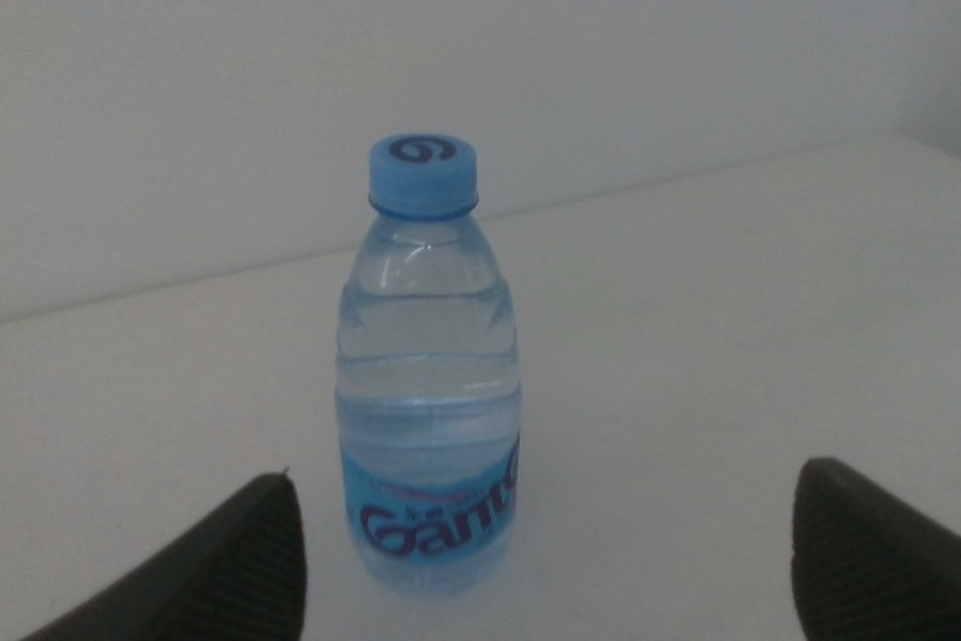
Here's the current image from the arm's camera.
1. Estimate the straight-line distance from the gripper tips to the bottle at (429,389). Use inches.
Roughly 5.6 in.
